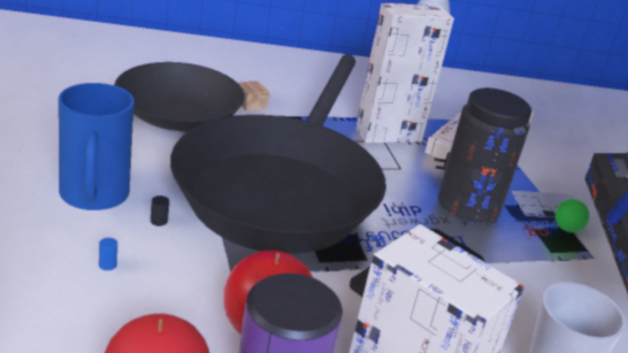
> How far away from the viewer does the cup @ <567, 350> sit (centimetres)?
Somewhere near 66.2 cm.
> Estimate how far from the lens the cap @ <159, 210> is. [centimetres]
The depth is 83.4 cm.
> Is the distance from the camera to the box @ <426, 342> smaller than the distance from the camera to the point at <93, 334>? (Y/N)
Y
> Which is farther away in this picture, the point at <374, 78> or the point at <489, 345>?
The point at <374, 78> is the farther one.
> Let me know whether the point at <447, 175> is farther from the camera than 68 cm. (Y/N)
Y
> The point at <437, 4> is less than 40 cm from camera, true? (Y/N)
N
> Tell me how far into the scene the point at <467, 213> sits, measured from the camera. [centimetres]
Estimated at 92.5 cm.
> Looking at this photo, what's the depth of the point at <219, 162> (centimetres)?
Estimated at 95.6 cm.
